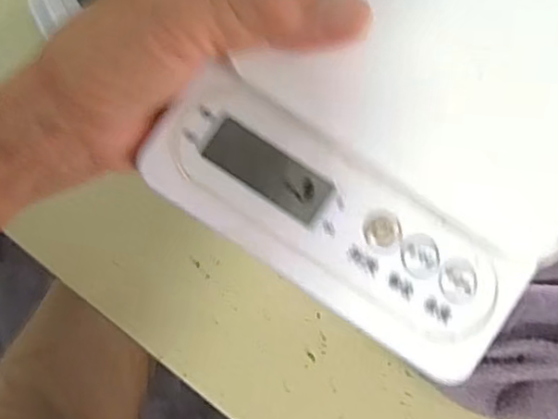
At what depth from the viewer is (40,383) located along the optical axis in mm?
535

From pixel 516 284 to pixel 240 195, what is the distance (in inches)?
3.79

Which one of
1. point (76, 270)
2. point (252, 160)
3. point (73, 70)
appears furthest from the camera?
point (76, 270)

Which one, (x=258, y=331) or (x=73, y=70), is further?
(x=258, y=331)

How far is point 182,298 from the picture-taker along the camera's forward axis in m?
0.343

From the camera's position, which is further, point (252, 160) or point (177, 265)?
point (177, 265)

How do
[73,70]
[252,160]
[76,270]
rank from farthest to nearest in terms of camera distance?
[76,270] > [252,160] > [73,70]

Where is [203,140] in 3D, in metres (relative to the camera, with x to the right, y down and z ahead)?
(-0.028, -0.025, 0.203)

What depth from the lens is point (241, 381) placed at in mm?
333

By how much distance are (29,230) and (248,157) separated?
7.14 inches

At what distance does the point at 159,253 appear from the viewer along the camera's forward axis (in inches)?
13.67

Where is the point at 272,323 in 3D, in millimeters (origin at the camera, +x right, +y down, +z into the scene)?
(-7, 62, 344)

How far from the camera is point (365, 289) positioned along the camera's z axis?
217 mm

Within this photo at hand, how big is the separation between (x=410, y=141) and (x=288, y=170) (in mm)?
41

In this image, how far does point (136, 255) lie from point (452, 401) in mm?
185

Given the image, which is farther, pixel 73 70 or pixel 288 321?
pixel 288 321

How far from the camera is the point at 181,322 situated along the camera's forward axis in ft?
1.111

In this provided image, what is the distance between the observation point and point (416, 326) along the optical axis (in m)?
0.220

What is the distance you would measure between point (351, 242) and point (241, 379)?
0.494 feet

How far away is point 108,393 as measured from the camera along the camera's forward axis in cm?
56.6

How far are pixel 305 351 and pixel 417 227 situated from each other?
149 mm

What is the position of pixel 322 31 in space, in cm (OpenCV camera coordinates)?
(1.2, -5.4, 17.7)

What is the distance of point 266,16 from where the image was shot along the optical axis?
0.173 metres
